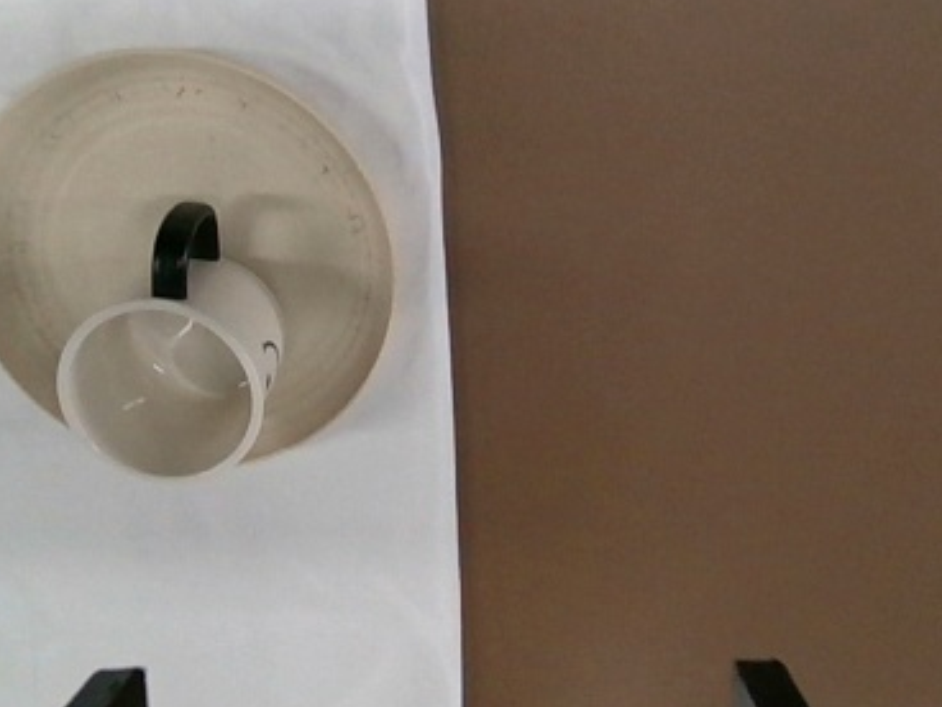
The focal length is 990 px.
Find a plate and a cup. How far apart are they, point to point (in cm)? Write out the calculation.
Plate: pixel (124, 137), depth: about 50.8 cm
Cup: pixel (170, 370), depth: about 54.9 cm
Gap across the image: about 12.2 cm
Depth gap = 54.9 - 50.8 = 4.1 cm
Distance = sqrt(gap across the image^2 + depth gap^2) = sqrt(12.2^2 + 4.1^2) = 12.9 cm
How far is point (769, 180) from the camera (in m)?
0.52
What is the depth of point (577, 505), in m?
0.59
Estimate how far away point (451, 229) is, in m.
0.53
